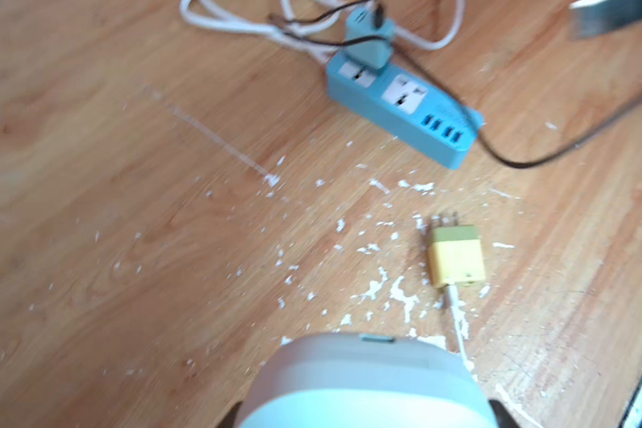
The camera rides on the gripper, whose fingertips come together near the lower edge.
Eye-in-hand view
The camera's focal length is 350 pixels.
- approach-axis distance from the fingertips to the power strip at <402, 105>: 28.5 centimetres
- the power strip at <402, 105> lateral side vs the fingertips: right
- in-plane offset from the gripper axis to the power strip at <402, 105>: right 3.4 centimetres and up 2.8 centimetres
